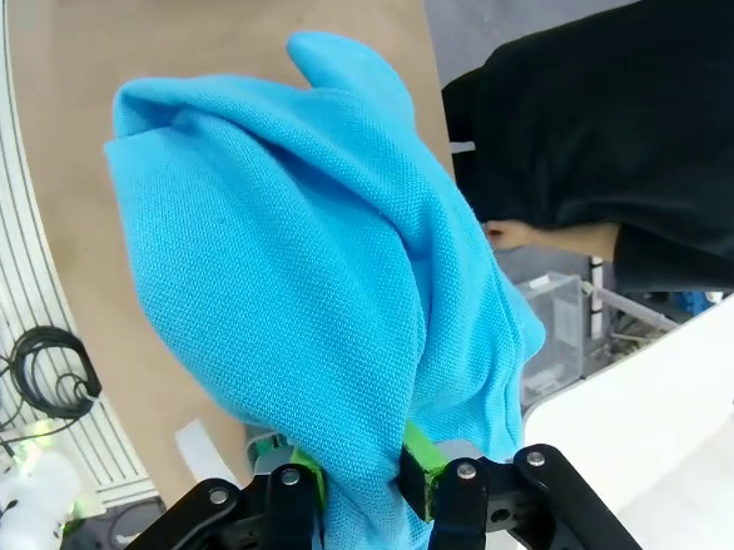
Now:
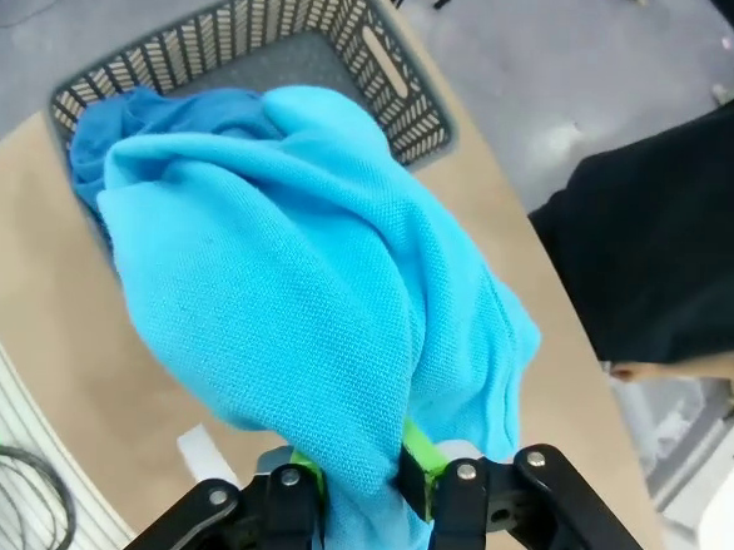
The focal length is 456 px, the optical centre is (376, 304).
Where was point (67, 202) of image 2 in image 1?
out of view
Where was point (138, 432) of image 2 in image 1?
[70, 74]
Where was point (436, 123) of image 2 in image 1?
out of view
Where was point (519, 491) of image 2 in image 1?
on the gripper
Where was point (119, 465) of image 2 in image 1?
[43, 97]
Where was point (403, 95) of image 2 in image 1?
out of view
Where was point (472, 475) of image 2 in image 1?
on the gripper
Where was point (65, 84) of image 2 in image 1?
out of view
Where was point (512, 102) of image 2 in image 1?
[496, 31]
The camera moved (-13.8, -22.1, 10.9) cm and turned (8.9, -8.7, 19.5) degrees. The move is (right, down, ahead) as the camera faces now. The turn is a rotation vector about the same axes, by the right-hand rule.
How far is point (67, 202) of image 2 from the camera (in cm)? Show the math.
Match in image 1: out of view, so can't triangulate
Depth by eye ≈ 39.3 cm
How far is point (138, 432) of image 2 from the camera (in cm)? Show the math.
Match in image 1: (70, 74)
Lens distortion: too large to triangulate
Depth by eye ≈ 42.2 cm
